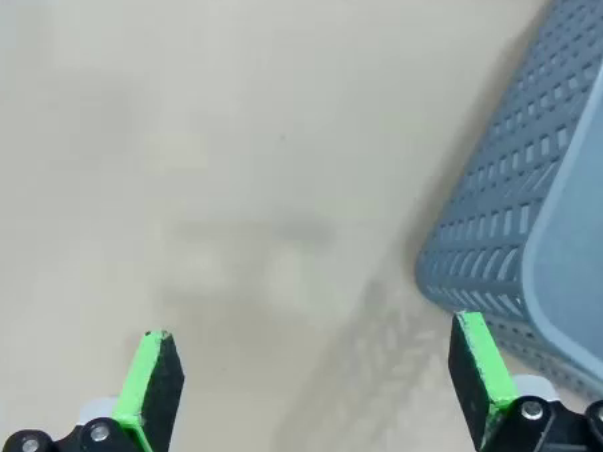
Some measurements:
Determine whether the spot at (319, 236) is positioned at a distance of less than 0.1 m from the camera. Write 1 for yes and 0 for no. 0
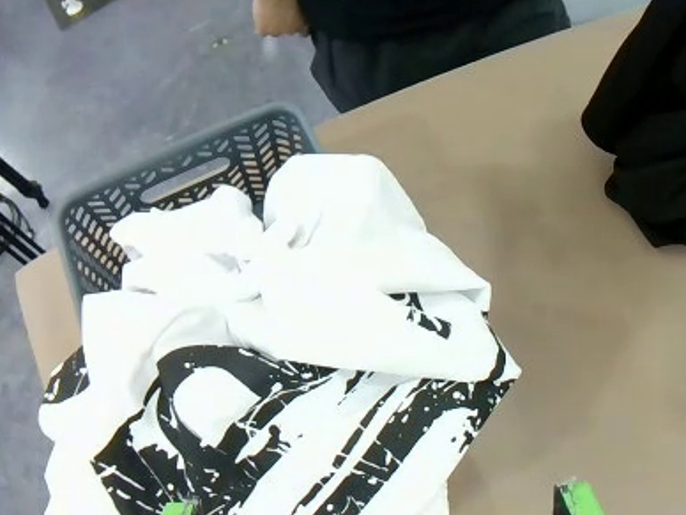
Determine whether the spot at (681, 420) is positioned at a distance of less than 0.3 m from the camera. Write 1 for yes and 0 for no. 0
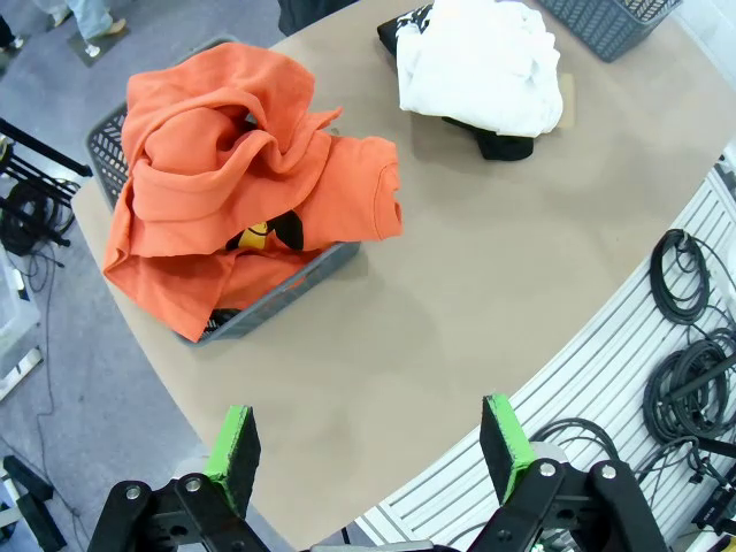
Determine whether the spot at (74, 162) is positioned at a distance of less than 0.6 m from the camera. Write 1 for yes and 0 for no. 0
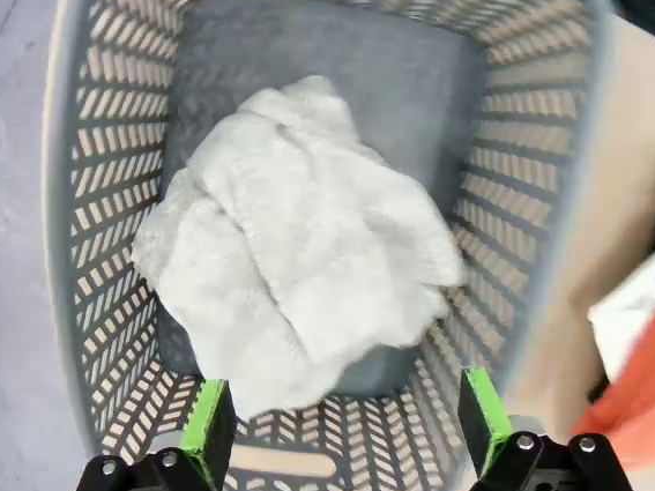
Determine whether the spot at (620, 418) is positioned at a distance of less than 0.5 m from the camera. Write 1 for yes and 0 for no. 1
